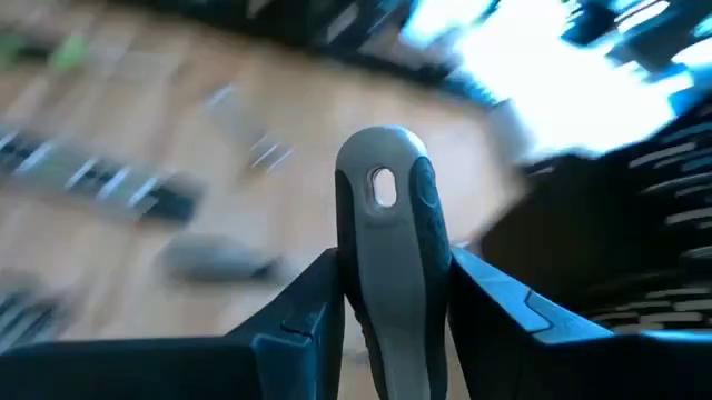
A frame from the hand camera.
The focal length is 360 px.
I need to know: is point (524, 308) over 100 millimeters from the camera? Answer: nope
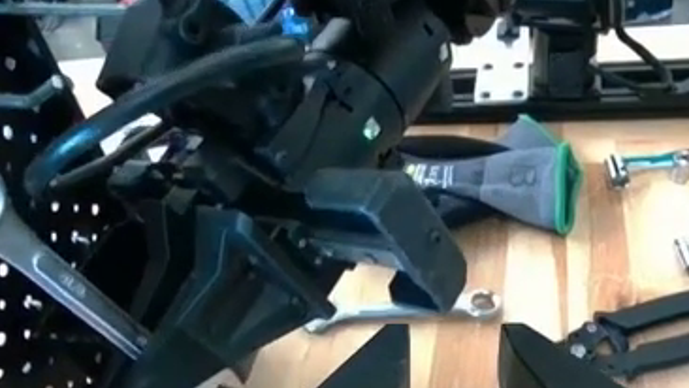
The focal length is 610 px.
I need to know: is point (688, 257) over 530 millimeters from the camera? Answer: nope
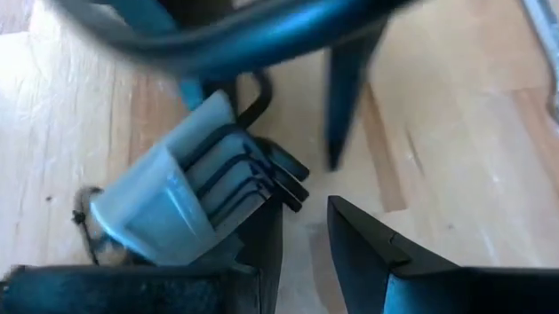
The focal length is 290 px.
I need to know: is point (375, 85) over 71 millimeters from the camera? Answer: yep
